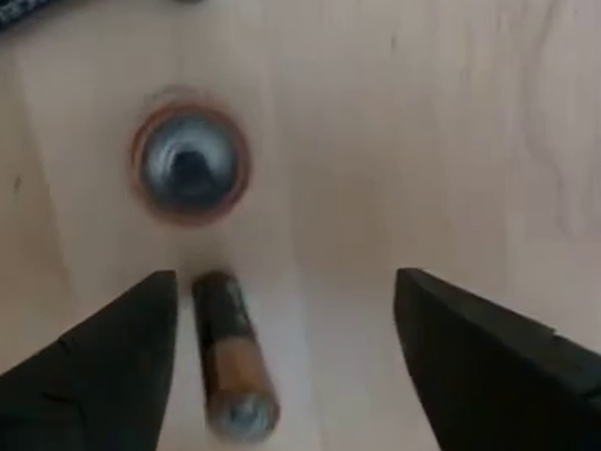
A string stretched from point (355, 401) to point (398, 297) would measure twenty-eight millimetres.
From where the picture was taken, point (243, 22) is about ninety-two millimetres away.
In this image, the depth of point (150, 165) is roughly ninety-one millimetres.
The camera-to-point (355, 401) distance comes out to one hundred eighteen millimetres.
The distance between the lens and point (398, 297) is one hundred four millimetres.
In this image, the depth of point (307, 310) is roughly one hundred nine millimetres.
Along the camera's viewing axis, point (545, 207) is one hundred fifteen millimetres out.
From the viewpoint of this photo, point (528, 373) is seventy-one millimetres away.
